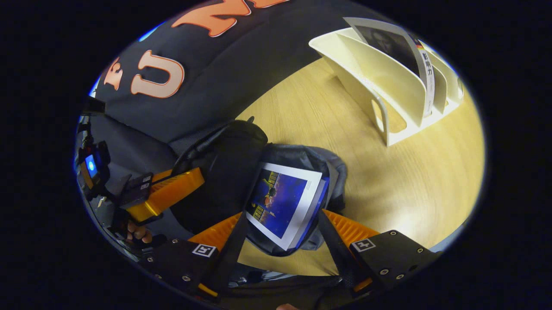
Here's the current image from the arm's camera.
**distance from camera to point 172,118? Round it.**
roughly 22 in

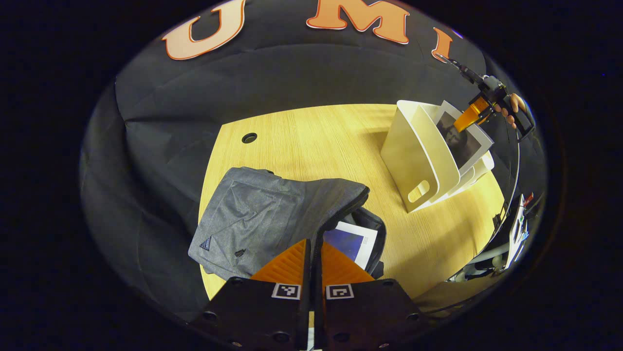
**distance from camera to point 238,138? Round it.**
roughly 20 in

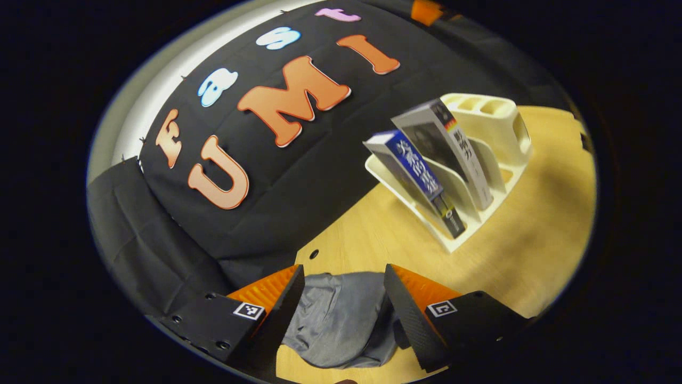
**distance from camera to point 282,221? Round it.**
roughly 30 in

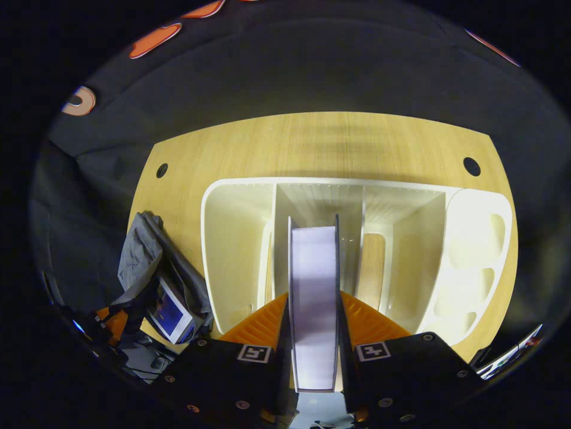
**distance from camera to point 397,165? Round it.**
roughly 13 in

